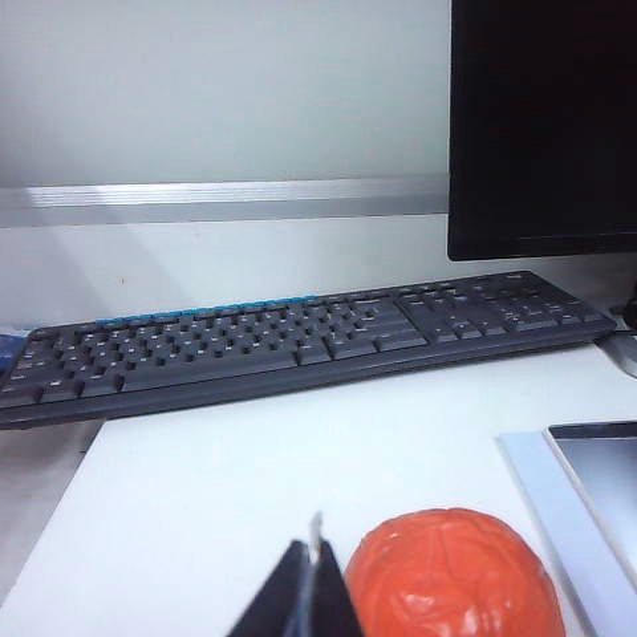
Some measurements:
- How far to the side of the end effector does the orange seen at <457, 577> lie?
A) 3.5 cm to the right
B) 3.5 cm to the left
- A
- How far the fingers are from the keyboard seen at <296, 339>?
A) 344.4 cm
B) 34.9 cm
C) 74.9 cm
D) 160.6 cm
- B
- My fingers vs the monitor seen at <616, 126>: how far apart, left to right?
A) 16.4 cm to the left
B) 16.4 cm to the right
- B
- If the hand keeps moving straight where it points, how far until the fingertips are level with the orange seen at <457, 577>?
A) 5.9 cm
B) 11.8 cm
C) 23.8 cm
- A
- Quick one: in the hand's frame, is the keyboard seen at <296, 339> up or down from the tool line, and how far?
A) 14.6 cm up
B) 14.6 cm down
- B
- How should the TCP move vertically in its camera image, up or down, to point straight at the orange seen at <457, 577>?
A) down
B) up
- A
